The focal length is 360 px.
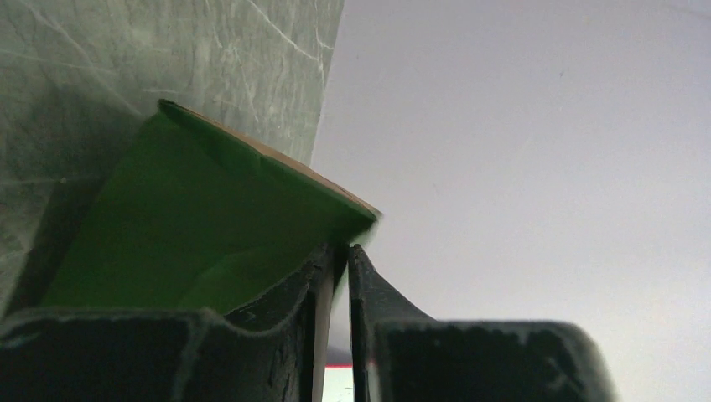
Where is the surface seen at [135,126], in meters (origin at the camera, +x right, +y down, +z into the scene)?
(-0.121, -0.043, 0.199)

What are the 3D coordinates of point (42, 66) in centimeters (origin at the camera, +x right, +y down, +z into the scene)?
(-12.3, -5.4, 14.1)

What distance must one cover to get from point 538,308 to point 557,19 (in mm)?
476

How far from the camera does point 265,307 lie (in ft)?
0.258

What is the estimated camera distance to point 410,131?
1.789 feet

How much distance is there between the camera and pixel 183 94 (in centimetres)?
22.9

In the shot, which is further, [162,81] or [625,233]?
[625,233]

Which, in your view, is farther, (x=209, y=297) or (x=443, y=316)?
(x=443, y=316)

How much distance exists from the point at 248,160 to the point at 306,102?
0.323 meters

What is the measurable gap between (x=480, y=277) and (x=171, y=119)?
59.4cm

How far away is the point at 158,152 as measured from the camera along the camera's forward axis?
0.582 feet

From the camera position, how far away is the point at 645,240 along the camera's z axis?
0.549 m

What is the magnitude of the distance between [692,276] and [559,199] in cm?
24.8

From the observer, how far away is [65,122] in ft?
0.519

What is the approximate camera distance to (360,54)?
1.658ft

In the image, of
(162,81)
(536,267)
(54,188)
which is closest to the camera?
(54,188)

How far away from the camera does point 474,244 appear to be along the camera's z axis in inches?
24.32

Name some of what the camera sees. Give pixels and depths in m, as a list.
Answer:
- paper bag (184,226): 0.173 m
